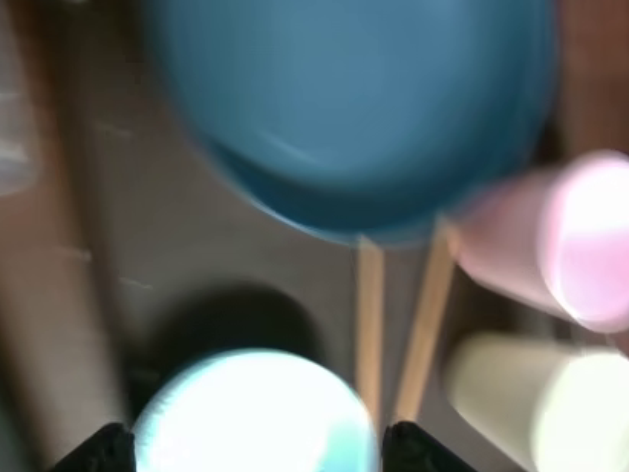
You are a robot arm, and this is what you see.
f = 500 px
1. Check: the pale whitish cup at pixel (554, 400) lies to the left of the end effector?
no
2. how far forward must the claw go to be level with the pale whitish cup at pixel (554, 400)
118 mm
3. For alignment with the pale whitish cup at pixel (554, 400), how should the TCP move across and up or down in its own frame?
147 mm right, then 90 mm down
